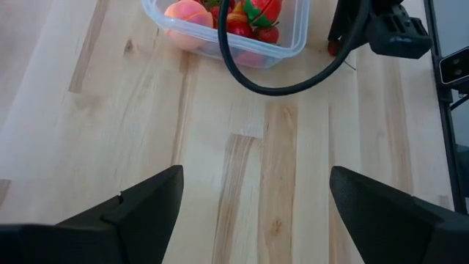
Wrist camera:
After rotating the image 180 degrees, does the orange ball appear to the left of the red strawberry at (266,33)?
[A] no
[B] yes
A
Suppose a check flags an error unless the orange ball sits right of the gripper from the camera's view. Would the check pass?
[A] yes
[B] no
B
